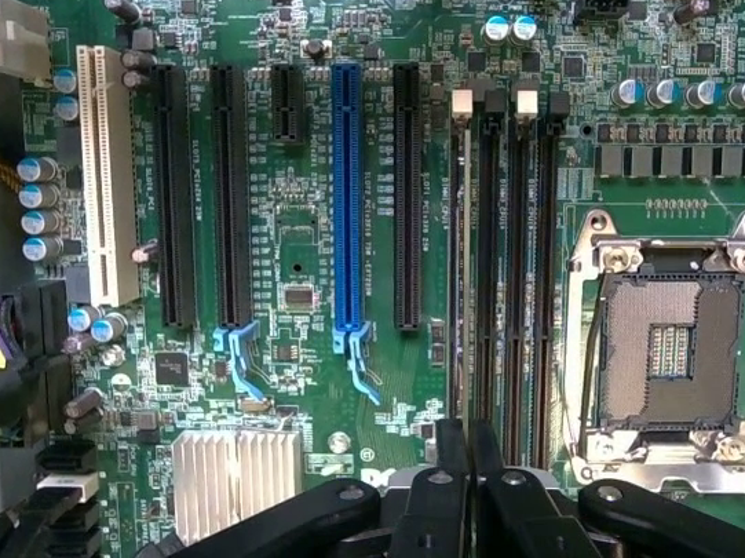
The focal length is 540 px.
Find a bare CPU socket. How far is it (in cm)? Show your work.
Location: (669, 352)
Edges: (668, 429), (671, 276)
Apparent span = √((671 - 668)² + (429 - 276)²) = 153 px
Actual span ≈ 5.7 cm
Depth = focal length · actual span / apparent span = 540 · 5.7 / 153 = 20.1 cm
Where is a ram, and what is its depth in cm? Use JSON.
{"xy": [464, 281], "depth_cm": 19.3}
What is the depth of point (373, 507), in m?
0.09
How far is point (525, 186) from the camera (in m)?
0.19
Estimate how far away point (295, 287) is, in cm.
19.7
